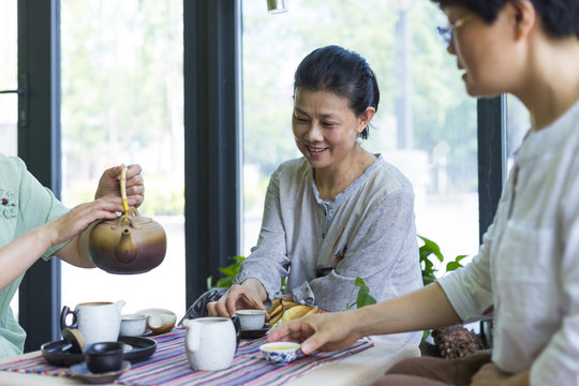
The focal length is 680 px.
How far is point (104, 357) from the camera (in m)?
1.315
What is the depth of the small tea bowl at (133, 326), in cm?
171.5
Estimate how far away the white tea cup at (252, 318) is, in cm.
177.1
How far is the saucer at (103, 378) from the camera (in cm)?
131.1
